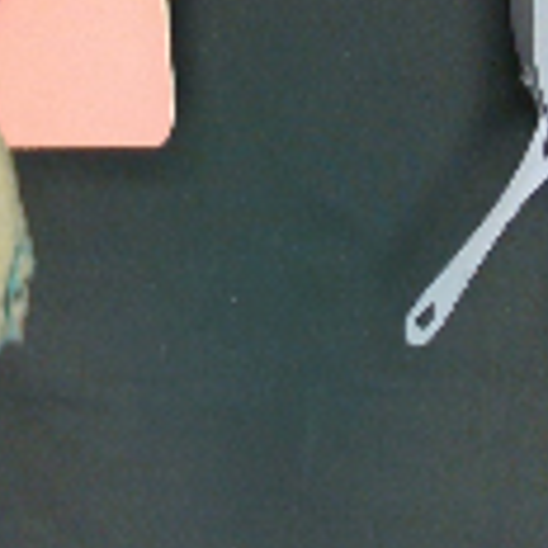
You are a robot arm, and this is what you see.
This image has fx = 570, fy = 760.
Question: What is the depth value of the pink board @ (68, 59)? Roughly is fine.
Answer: 27 cm from the camera.

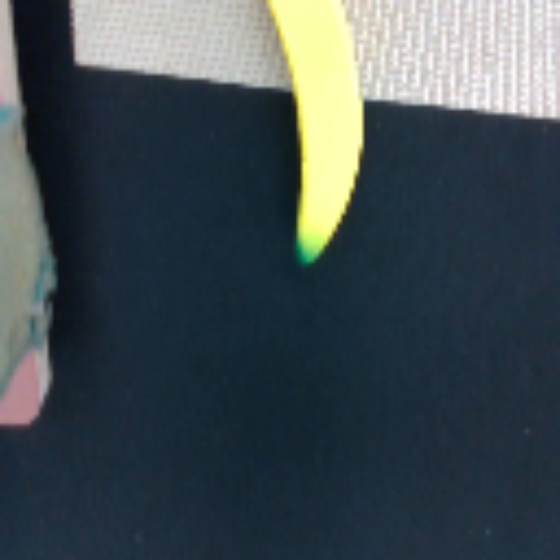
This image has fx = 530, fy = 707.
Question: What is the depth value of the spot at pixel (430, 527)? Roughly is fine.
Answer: 24 cm from the camera.

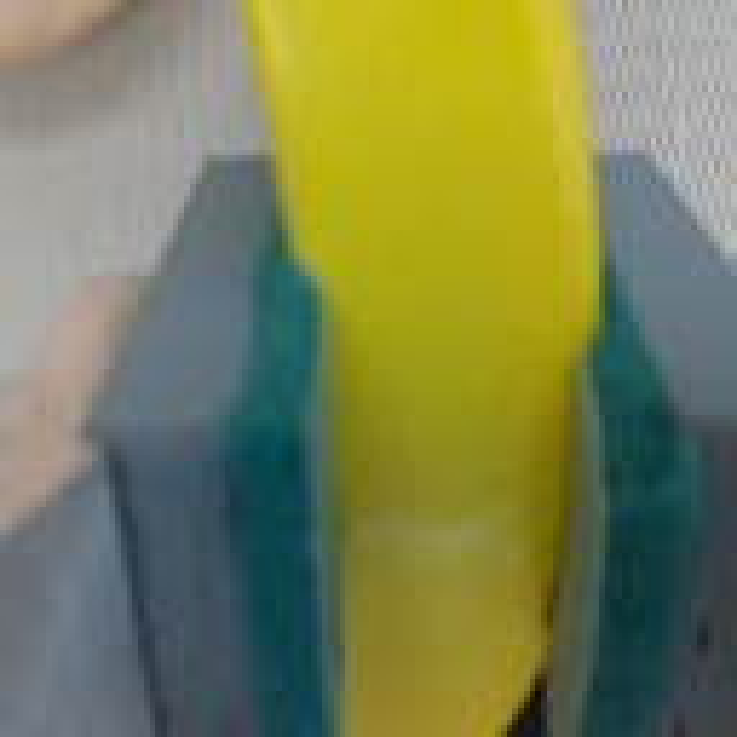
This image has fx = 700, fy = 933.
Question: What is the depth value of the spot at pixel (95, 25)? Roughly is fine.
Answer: 16 cm from the camera.

